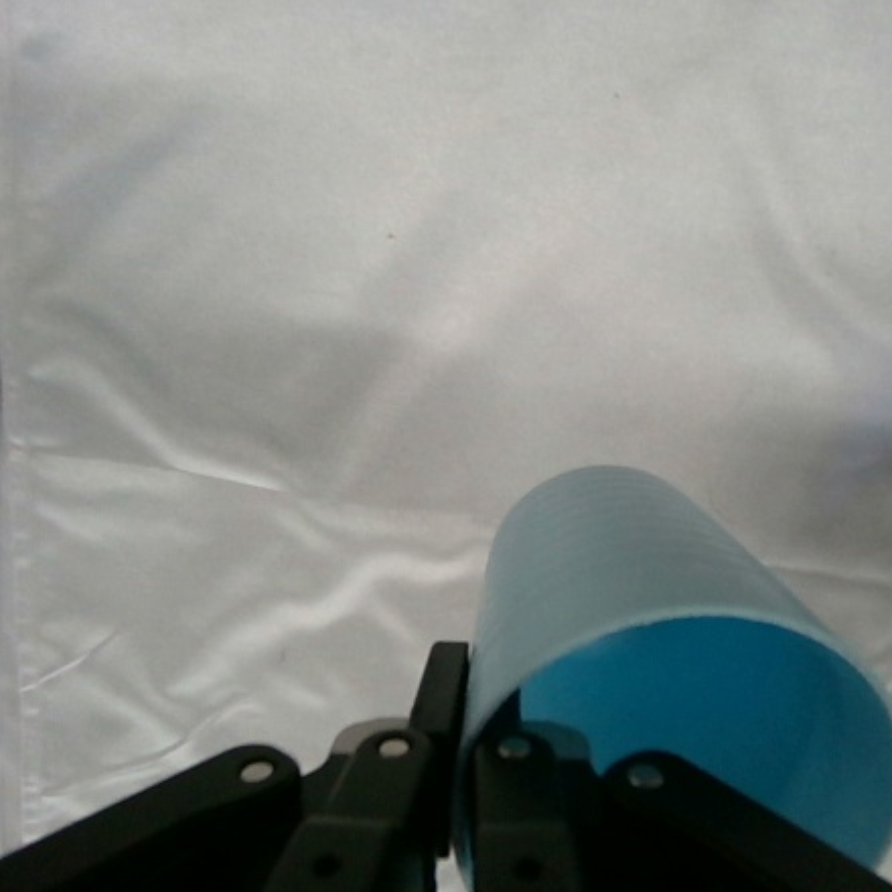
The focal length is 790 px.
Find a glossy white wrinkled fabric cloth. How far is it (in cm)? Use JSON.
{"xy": [303, 238], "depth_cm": 31.5}
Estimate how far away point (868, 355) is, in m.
0.320
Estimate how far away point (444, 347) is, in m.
0.327
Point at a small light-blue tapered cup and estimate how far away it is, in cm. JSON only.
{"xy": [694, 659], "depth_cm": 20.0}
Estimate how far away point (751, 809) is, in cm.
10.2
